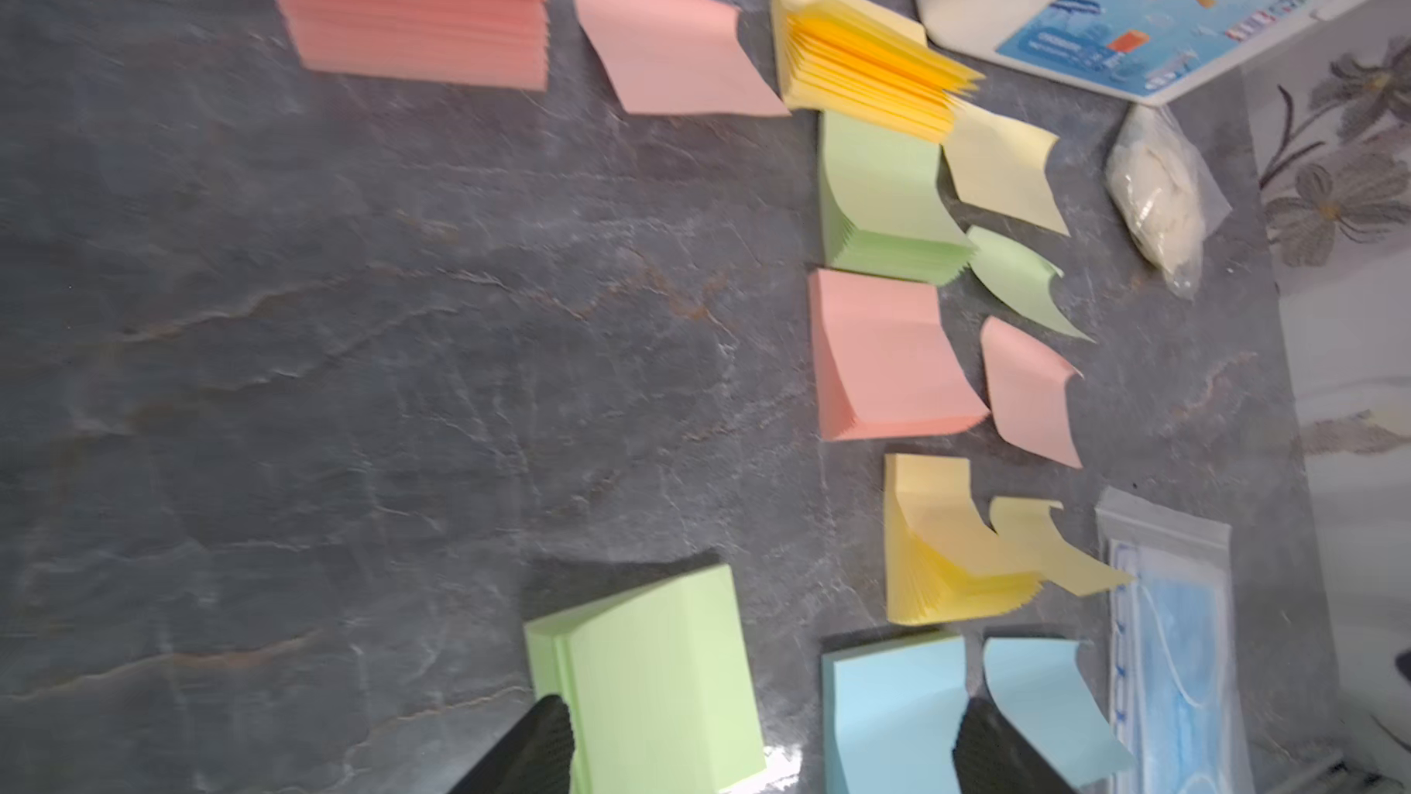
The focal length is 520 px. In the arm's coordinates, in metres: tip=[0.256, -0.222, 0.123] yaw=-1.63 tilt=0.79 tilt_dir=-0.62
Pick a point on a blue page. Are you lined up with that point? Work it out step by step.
Blue page: at (895, 685)
Where the gripper would land, going straight down: (626, 635)
Gap right in the image: about 0.123 m
Gap up in the image: about -0.031 m
Image right, in the arm's axes = (cos(yaw), sin(yaw)) = (cos(-1.63), sin(-1.63)) = (-0.059, -0.998)
Image up, in the arm's axes = (-sin(yaw), cos(yaw)) = (0.998, -0.059)
Move = gap right * image right + gap up * image up = 0.123 * (-0.059, -0.998) + (-0.031) * (0.998, -0.059) = (-0.038, -0.121) m
Target = tip + move = (0.256, -0.222) + (-0.038, -0.121) = (0.218, -0.343) m
Distance to move = sqrt((-0.038)^2 + (-0.121)^2) = 0.127 m
Lined up (within 0.02 m)? 0.127 >= 0.02, so no
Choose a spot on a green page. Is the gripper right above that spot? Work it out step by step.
Green page: at (643, 660)
Where the gripper would land, going straight down: (626, 635)
Gap right in the image: about 0.008 m
Gap up in the image: about -0.009 m
Image right, in the arm's axes = (cos(yaw), sin(yaw)) = (cos(-1.63), sin(-1.63)) = (-0.059, -0.998)
Image up, in the arm's axes = (-sin(yaw), cos(yaw)) = (0.998, -0.059)
Move = gap right * image right + gap up * image up = 0.008 * (-0.059, -0.998) + (-0.009) * (0.998, -0.059) = (-0.009, -0.007) m
Target = tip + move = (0.256, -0.222) + (-0.009, -0.007) = (0.247, -0.229) m
Distance to move = sqrt((-0.009)^2 + (-0.007)^2) = 0.011 m
Lined up (within 0.02 m)? 0.011 < 0.02, so yes
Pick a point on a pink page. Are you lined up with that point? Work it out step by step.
Pink page: at (663, 37)
Where the gripper would land, going straight down: (626, 635)
Gap right in the image: about 0.009 m
Gap up in the image: about 0.233 m
Image right, in the arm's axes = (cos(yaw), sin(yaw)) = (cos(-1.63), sin(-1.63)) = (-0.059, -0.998)
Image up, in the arm's axes = (-sin(yaw), cos(yaw)) = (0.998, -0.059)
Move = gap right * image right + gap up * image up = 0.009 * (-0.059, -0.998) + 0.233 * (0.998, -0.059) = (0.232, -0.023) m
Target = tip + move = (0.256, -0.222) + (0.232, -0.023) = (0.488, -0.245) m
Distance to move = sqrt(0.232^2 + (-0.023)^2) = 0.233 m
Lined up (within 0.02 m)? 0.233 >= 0.02, so no
